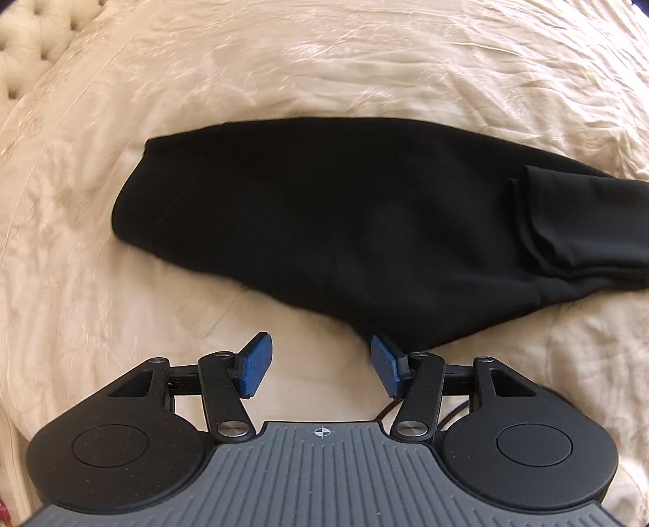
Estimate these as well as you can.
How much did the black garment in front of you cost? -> I can't tell the garment's price from a photo.
Tell me the distance between the black pants at column 345, row 226 and the spot at column 234, row 56. [cm] Just the number. -> 32.2
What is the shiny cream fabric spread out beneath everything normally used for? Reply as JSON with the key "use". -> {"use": "covering a bed"}
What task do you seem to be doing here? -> Folding black pants
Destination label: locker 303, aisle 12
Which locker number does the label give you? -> The label gives locker 303.
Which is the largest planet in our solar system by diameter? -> Jupiter
